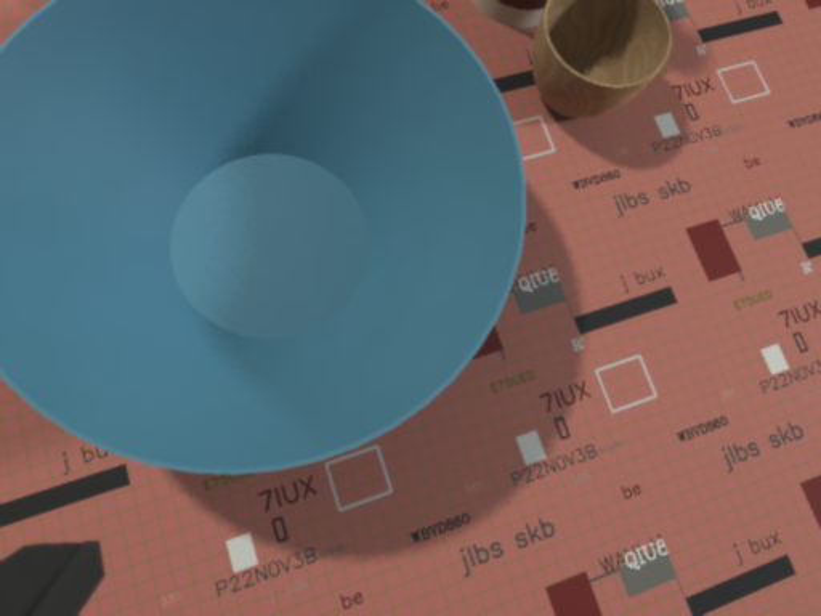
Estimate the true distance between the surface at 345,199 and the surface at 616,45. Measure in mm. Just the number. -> 188
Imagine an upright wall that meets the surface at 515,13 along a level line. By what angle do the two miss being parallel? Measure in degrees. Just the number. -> 1
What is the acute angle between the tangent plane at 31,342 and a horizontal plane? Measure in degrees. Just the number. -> 53
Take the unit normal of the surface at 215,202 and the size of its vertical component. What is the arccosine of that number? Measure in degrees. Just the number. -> 0
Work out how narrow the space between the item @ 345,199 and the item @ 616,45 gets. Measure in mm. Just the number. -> 63
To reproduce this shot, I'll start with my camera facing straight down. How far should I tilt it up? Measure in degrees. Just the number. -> 15
